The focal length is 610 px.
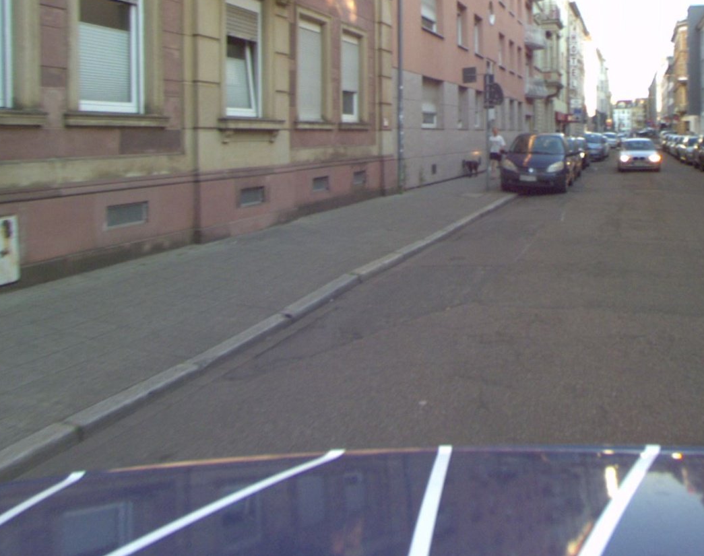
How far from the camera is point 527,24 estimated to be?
3035 centimetres

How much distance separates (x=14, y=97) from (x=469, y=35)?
15.2 meters

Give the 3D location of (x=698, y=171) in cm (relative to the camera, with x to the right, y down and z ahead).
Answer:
(1487, -429, 2410)

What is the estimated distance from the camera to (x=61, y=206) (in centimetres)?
666

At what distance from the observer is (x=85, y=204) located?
6.86m

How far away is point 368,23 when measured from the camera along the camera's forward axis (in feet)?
41.4

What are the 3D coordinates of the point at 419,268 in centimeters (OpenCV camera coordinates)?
(91, -12, 808)

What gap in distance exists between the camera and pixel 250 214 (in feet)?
30.9

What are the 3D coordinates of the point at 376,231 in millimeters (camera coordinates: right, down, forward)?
(458, -785, 10336)

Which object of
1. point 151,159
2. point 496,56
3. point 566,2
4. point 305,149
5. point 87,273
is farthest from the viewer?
point 566,2

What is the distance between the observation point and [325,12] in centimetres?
1092

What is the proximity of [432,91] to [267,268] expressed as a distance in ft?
36.8

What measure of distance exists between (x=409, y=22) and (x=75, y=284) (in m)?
10.7

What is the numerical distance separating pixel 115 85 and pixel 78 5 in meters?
1.21

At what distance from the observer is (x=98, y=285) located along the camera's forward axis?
7.03 metres

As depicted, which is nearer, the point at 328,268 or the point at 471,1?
the point at 328,268

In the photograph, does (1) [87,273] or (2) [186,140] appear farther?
(2) [186,140]

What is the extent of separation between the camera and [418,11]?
15.0 meters

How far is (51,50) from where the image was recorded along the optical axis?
628 cm

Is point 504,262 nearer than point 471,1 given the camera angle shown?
Yes

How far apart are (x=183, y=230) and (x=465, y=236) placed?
4.63m

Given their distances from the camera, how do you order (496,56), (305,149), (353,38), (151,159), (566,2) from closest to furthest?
(151,159) < (305,149) < (353,38) < (496,56) < (566,2)

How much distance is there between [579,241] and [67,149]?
6.90 metres
